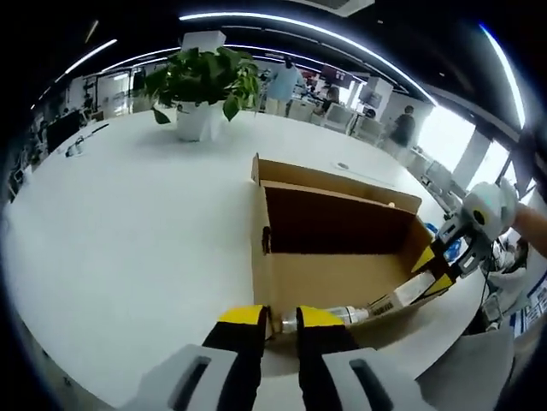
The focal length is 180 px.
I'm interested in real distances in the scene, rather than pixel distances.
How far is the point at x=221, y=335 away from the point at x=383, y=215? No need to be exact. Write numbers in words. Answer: twenty-eight centimetres
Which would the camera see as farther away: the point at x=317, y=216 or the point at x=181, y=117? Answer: the point at x=181, y=117
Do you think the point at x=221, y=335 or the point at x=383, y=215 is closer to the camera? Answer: the point at x=221, y=335
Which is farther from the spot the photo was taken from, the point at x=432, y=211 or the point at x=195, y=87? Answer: the point at x=432, y=211
